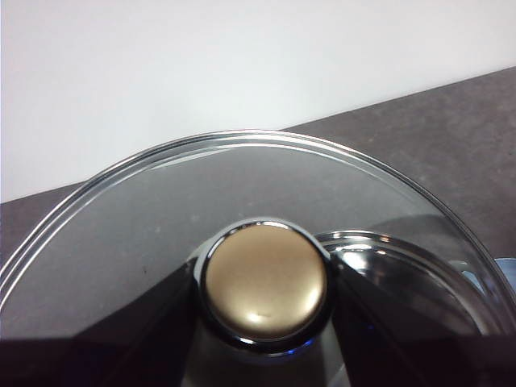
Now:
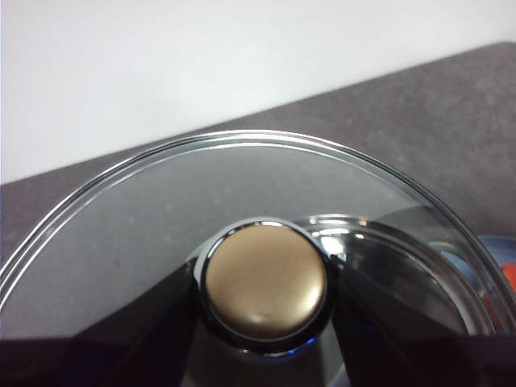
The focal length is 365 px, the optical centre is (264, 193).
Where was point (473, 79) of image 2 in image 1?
[495, 101]
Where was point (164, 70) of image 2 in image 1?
[193, 89]
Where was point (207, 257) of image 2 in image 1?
moved
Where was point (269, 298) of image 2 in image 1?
moved
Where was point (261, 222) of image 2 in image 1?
moved
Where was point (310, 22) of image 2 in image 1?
[333, 45]
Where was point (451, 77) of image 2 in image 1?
[473, 99]
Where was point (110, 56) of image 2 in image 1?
[143, 76]
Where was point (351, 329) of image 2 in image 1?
on the gripper
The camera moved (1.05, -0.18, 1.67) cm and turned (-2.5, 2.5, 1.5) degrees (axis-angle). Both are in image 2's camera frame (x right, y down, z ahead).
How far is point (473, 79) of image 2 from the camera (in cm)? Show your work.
Same point in image 1: (495, 101)
Lens distortion: small
Without the rotation = (495, 101) rotated by (2.5, -2.5, -1.5) degrees = (473, 81)
Parallax in y = 81 - 79 = 2 px, too small to triangulate
Estimated depth ≈ 87.1 cm
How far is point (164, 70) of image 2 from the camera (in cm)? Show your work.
Same point in image 1: (193, 89)
Lens distortion: small
Without the rotation = (193, 89) rotated by (2.5, -2.5, -1.5) degrees = (172, 73)
Parallax in x = 172 - 164 = 8 px, too small to triangulate
Estimated depth ≈ 69.0 cm
